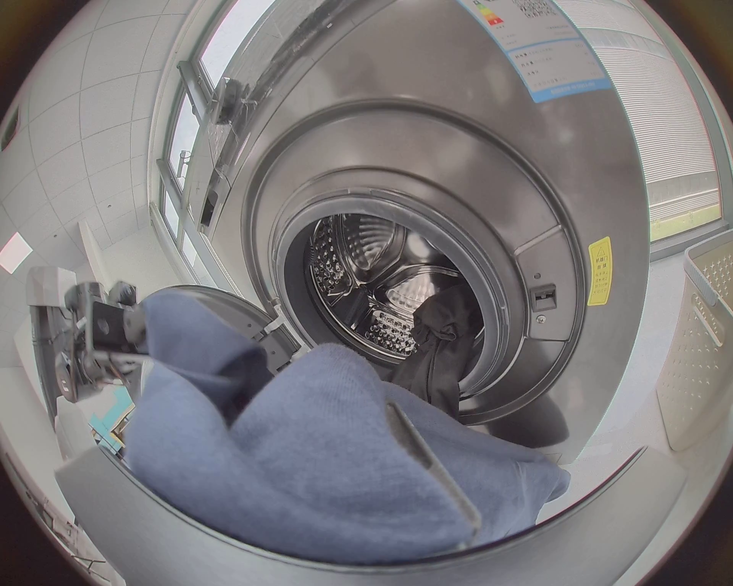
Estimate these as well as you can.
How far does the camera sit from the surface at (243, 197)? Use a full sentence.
The distance from the camera to the surface at (243, 197) is 22.0cm.

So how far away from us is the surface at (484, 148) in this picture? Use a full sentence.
The estimated depth of the surface at (484, 148) from the camera is 9.8cm.

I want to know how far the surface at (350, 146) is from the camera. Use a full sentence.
The camera is separated from the surface at (350, 146) by 14.0cm.

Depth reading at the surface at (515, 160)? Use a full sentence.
The distance from the camera to the surface at (515, 160) is 9.1cm.

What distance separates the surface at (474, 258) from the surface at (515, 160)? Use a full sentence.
From the surface at (474, 258) to the surface at (515, 160) it is 7.6cm.

